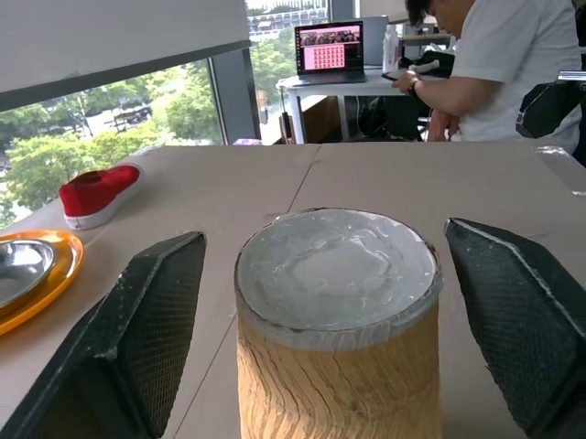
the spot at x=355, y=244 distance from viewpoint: 0.10 metres
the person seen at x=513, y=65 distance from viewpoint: 0.87 metres
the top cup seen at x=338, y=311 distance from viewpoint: 0.08 metres
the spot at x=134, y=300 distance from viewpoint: 0.06 metres
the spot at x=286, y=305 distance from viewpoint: 0.08 metres
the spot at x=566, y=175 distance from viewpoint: 0.48 metres
